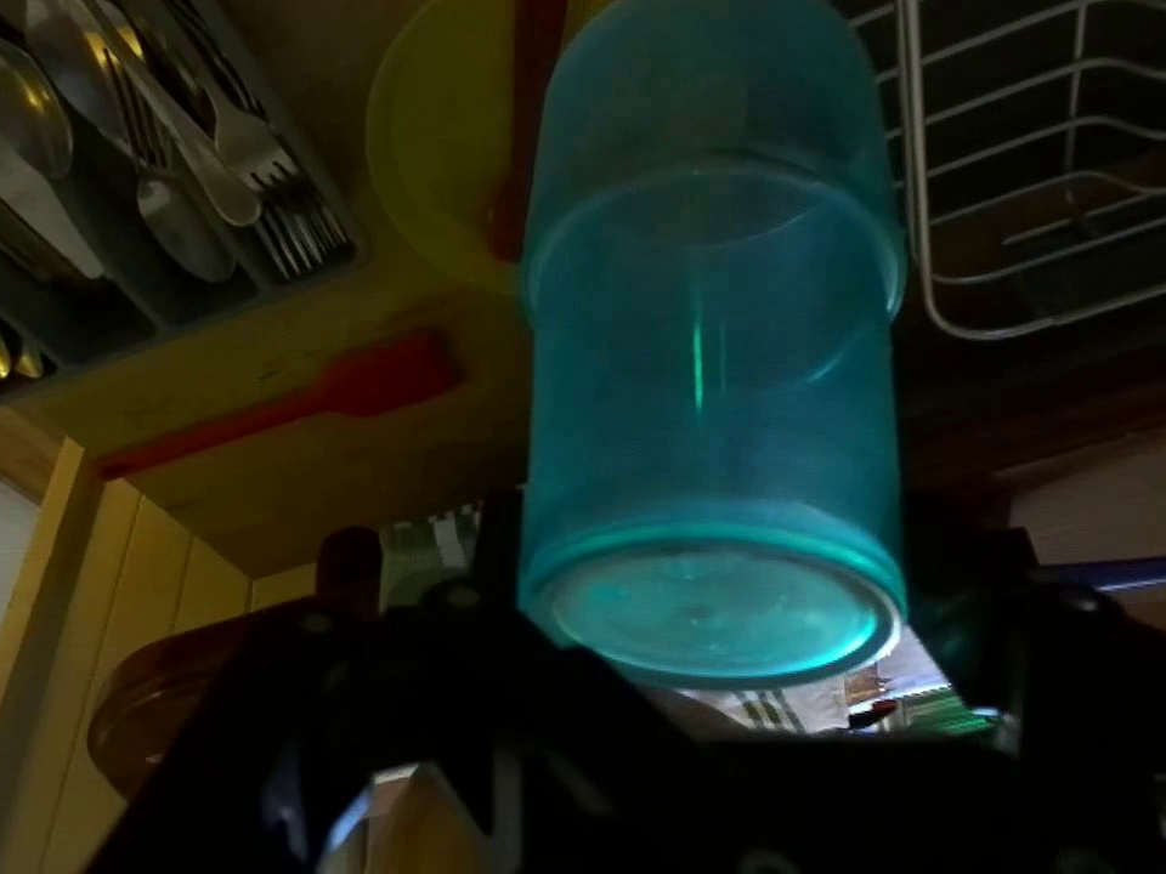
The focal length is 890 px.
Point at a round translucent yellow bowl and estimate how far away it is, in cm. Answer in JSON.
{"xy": [440, 101], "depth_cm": 42.6}
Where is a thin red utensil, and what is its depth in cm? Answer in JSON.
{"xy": [391, 374], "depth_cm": 56.2}
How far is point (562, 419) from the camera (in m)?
0.15
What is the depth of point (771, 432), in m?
0.14
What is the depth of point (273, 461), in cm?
62.2
